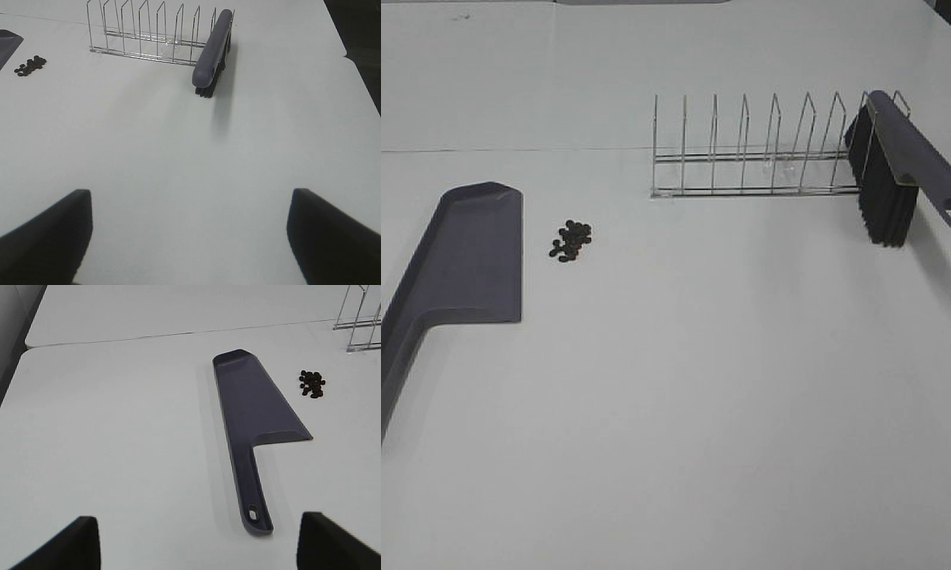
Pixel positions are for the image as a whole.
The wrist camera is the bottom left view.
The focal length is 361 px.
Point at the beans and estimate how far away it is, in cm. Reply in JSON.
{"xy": [312, 383], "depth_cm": 55.6}
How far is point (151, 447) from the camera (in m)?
0.487
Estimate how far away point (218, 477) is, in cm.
44.6
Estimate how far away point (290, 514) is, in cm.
40.5
